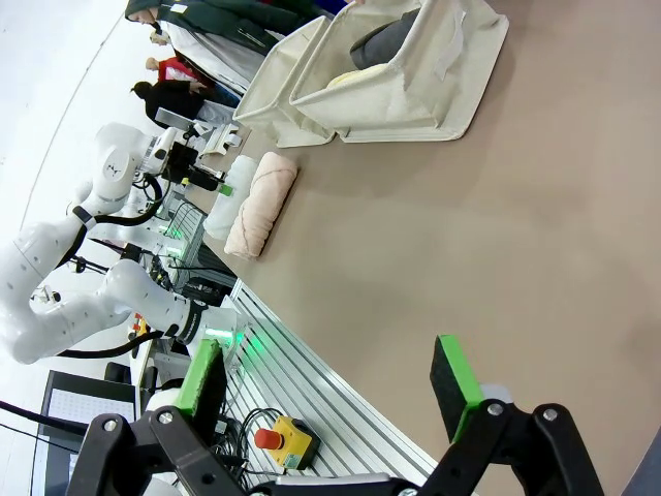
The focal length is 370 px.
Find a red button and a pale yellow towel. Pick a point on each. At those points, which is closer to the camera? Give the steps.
Red button: at (266, 439), depth ≈ 59.6 cm
Pale yellow towel: at (276, 173), depth ≈ 68.7 cm
Depths: 59.6 < 68.7
Answer: red button
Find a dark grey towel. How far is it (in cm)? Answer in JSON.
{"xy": [375, 49], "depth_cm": 48.7}
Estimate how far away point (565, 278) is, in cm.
25.9
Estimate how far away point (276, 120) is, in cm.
66.8
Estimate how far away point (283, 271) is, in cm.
63.3
